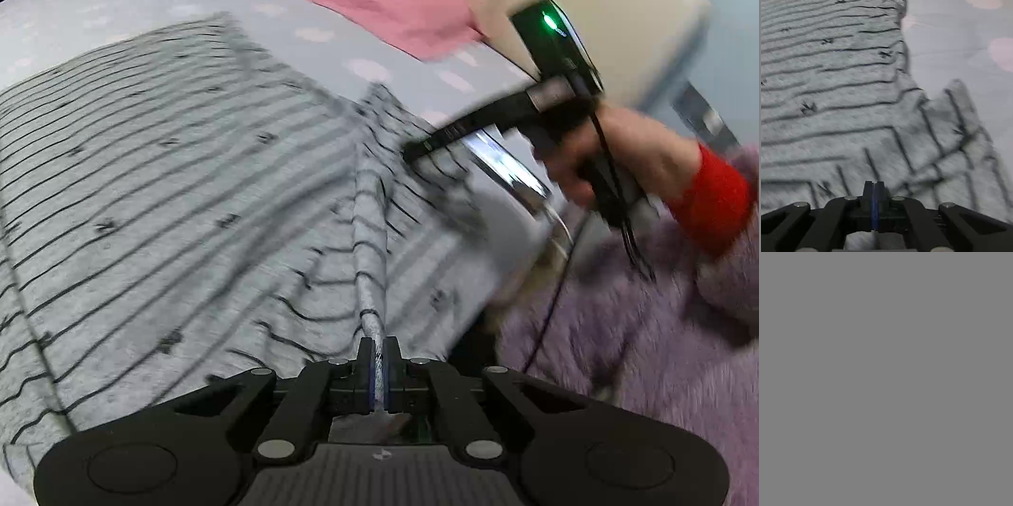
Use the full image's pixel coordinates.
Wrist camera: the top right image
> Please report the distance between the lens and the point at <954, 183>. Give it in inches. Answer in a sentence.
It's roughly 7.5 inches from the lens.
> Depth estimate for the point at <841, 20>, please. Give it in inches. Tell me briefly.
Close to 12.6 inches.
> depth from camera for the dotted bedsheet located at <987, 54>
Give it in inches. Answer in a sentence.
That's 11.0 inches.
